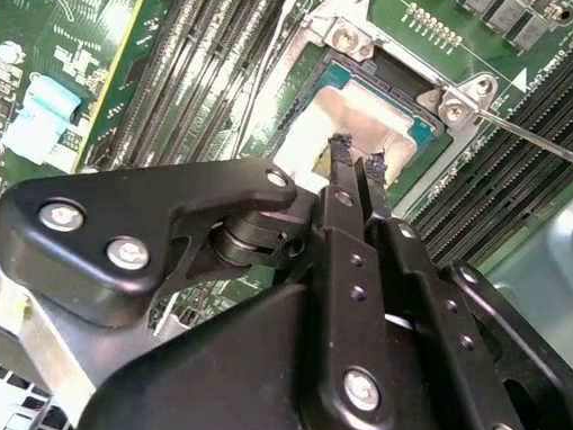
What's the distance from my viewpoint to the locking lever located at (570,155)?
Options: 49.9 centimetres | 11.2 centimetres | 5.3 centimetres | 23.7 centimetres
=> 11.2 centimetres
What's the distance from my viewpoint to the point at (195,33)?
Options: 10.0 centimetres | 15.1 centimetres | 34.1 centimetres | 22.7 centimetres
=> 15.1 centimetres
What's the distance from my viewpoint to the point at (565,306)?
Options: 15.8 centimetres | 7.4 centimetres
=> 15.8 centimetres
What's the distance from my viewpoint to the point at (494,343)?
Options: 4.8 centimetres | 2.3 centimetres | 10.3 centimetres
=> 10.3 centimetres
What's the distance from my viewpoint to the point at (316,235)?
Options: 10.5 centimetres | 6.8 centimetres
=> 10.5 centimetres
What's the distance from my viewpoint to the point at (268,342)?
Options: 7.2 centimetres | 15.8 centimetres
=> 7.2 centimetres
